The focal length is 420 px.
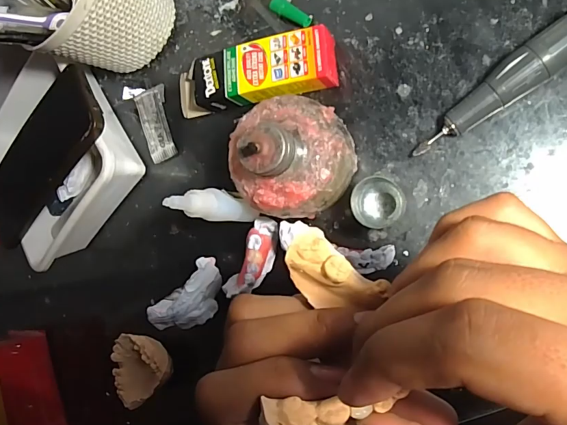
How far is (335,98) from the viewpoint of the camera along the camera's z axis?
285mm

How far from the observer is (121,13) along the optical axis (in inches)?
11.04

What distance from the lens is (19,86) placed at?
352 millimetres

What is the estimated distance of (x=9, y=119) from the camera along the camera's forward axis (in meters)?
0.363

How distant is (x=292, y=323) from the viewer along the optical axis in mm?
145

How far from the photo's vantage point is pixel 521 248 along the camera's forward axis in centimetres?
10.9

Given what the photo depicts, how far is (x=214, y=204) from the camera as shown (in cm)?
26.1

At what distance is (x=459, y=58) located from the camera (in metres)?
0.250

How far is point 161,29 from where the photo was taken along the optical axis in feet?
1.072
